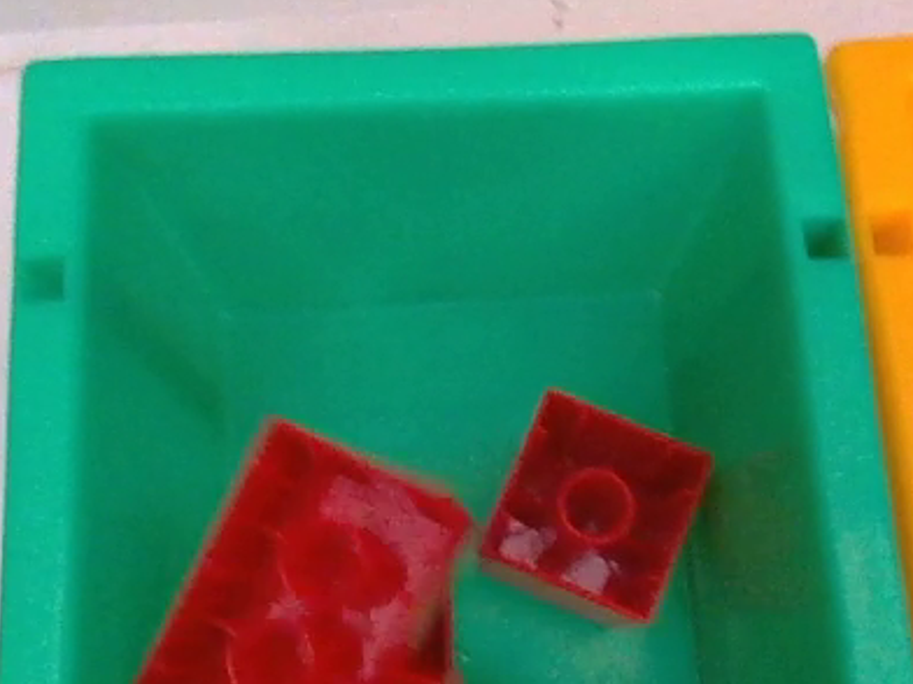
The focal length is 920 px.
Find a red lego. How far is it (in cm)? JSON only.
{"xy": [590, 522], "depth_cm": 17.0}
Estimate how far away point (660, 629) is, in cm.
19.4
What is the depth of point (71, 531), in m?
0.120
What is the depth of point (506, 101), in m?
0.137
